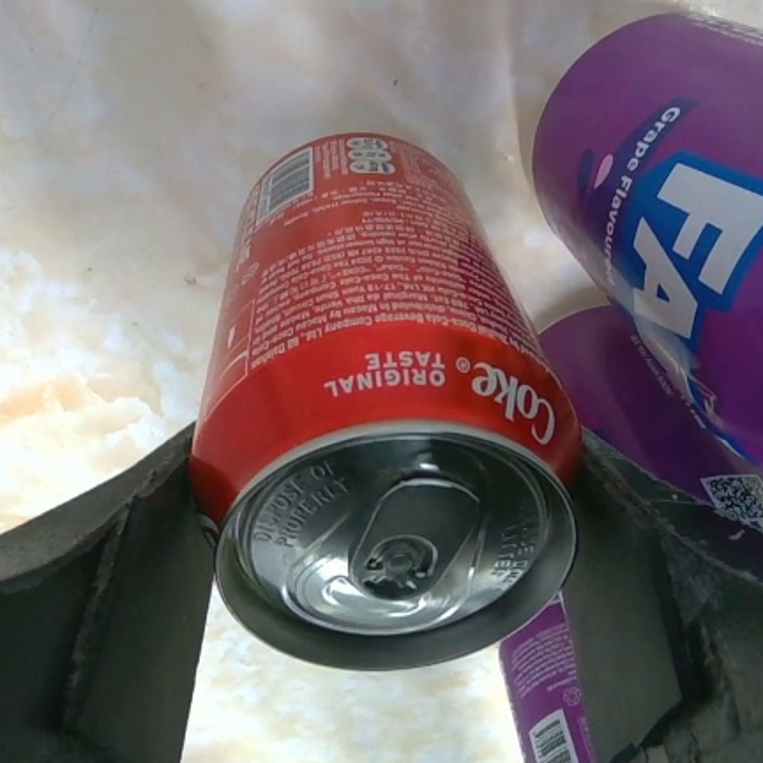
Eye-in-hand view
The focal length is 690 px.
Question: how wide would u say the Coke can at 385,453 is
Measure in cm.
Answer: 5.5cm.

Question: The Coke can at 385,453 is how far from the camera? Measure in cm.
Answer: 9.2cm.

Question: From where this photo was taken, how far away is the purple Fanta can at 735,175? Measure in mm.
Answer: 105mm.

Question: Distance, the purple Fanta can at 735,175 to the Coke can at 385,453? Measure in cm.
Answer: 6.9cm.

